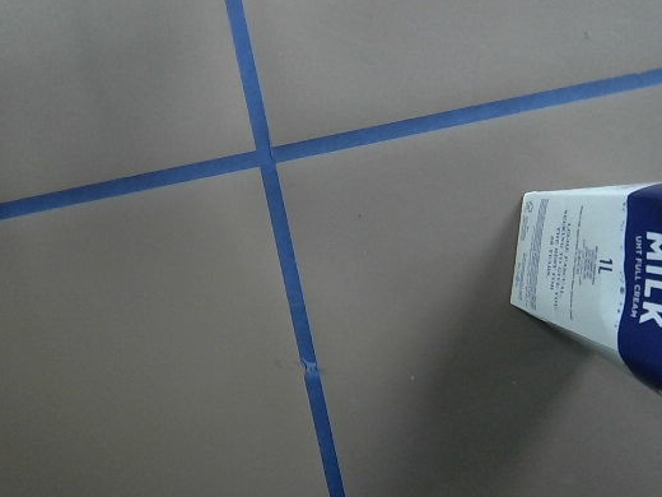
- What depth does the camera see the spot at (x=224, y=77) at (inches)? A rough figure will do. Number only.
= 14
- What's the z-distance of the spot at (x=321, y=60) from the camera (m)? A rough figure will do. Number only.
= 0.35
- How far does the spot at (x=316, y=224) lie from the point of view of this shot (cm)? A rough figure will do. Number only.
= 36
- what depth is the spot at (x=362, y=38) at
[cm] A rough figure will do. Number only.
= 35
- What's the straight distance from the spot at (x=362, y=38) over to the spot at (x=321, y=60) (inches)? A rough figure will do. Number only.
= 1
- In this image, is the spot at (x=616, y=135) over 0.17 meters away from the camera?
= yes
